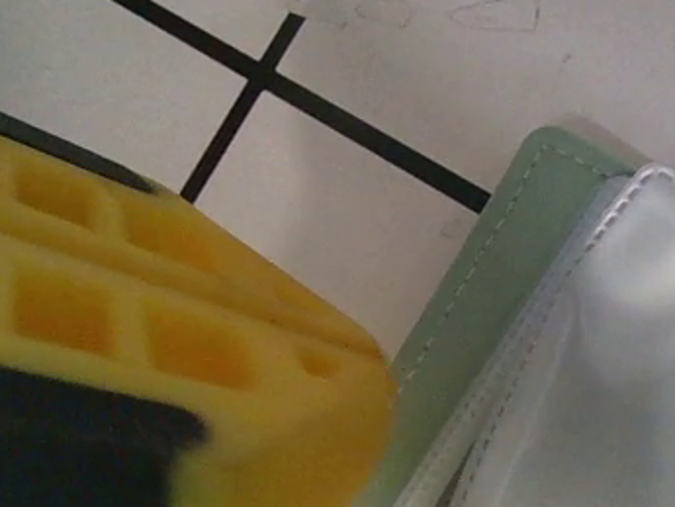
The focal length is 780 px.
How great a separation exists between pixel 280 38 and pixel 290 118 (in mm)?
16

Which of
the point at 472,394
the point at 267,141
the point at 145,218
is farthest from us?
the point at 267,141

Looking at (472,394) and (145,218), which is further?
(472,394)

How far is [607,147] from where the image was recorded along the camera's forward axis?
0.12m

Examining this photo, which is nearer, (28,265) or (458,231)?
(28,265)

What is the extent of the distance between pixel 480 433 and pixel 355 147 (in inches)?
2.18

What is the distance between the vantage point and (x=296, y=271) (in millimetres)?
138

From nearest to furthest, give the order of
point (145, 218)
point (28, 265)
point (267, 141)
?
point (28, 265)
point (145, 218)
point (267, 141)

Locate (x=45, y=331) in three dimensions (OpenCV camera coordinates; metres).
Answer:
(-0.023, 0.006, 0.066)

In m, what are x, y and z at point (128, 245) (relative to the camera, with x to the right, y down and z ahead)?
(-0.020, -0.001, 0.080)

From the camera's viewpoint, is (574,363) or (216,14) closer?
(574,363)

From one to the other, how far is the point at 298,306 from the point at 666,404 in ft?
0.18

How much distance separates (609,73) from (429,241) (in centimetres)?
4.0

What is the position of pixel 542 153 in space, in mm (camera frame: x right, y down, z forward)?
(33, -16, 121)

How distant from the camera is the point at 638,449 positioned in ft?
0.34

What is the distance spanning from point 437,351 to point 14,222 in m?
0.07

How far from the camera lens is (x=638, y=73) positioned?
0.12 m

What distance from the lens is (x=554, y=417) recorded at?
0.11 m

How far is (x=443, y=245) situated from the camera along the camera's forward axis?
0.13 metres

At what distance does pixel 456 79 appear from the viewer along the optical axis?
13.3 cm

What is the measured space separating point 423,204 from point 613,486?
0.06m

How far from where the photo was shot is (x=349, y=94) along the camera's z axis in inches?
5.55

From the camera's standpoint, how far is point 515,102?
12.8 centimetres
